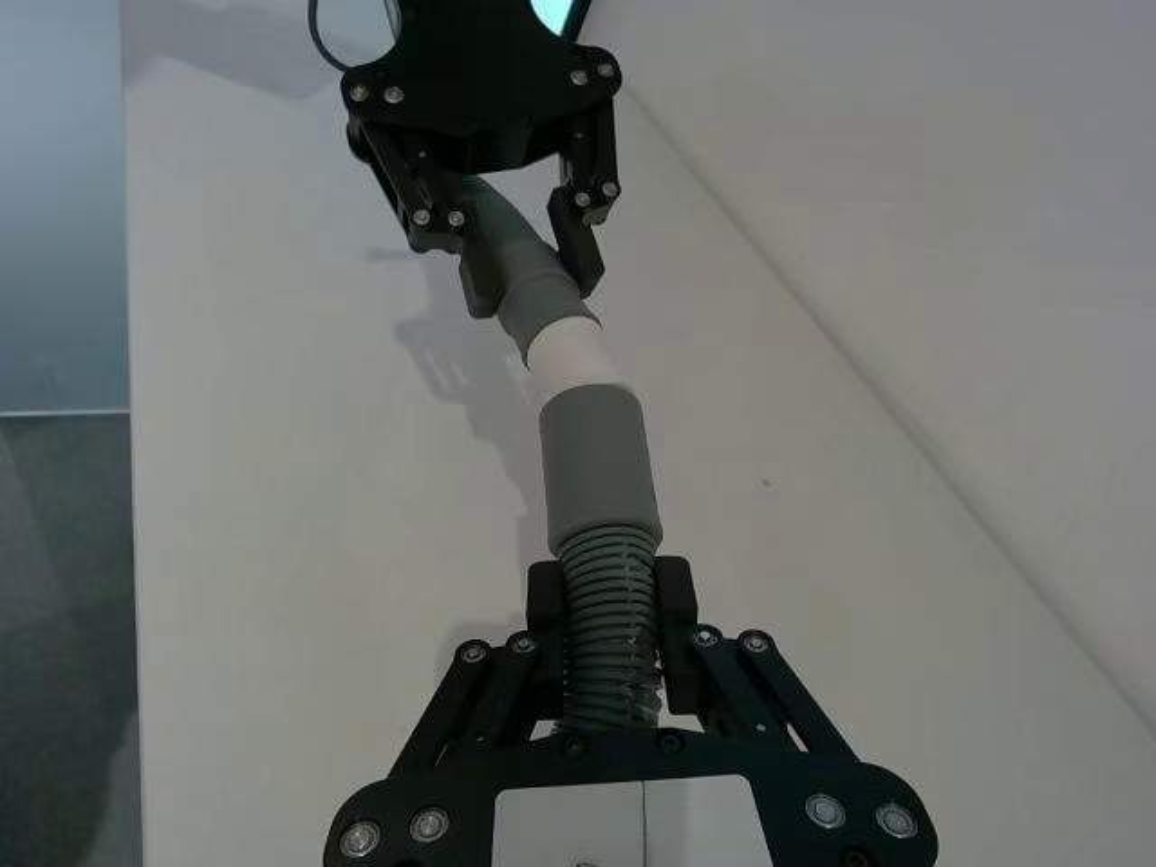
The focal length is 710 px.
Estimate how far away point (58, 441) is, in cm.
123.0
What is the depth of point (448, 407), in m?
0.380
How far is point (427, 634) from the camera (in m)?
0.300
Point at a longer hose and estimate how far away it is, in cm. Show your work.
Position in the image: (607, 560)
Endpoints: (570, 628), (657, 627)
Size in the image = √((657 - 570)² + (628 - 627)²) = 87 px
True size ≈ 1.9 cm
Depth = focal length · true size / size in the image = 710 · 1.9 / 87 = 15.5 cm
